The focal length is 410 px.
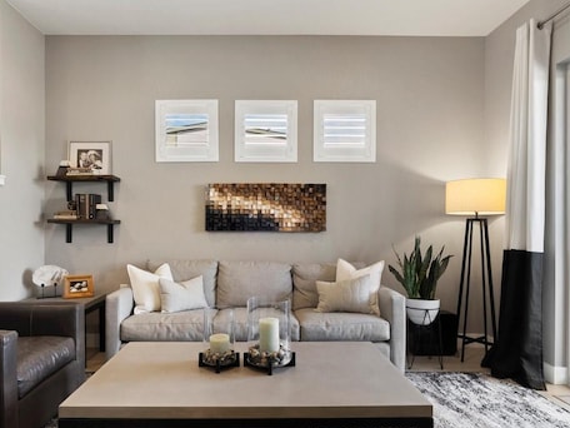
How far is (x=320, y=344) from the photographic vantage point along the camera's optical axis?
2426 millimetres

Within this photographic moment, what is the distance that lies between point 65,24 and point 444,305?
4369 mm

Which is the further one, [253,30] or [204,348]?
[253,30]

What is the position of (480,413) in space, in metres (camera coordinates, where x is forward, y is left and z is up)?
(2.51, -1.18, -1.21)

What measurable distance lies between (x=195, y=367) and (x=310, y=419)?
0.69 metres

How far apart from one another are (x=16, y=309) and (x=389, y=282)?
10.1ft

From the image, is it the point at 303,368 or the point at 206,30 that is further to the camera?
the point at 206,30

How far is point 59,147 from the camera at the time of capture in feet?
12.5

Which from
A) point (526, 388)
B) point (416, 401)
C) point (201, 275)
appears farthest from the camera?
point (201, 275)

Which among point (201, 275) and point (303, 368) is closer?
point (303, 368)

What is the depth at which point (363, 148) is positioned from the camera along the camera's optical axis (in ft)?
13.1

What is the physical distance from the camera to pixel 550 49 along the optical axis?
318 centimetres

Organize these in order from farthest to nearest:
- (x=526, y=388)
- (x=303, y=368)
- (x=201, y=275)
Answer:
1. (x=201, y=275)
2. (x=526, y=388)
3. (x=303, y=368)

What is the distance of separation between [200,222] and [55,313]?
1.62 m

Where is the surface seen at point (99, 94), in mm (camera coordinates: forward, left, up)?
(3844, 1774, 1135)

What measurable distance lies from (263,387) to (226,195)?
91.9 inches

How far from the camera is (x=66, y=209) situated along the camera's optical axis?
12.3 feet

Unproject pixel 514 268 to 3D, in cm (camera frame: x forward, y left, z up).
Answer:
(317, -171, -41)

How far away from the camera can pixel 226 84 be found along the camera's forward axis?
3.91 m

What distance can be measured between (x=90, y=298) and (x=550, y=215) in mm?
3660

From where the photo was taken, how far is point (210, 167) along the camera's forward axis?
153 inches

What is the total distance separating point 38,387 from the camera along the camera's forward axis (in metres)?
2.06

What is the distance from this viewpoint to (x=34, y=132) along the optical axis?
3.63m
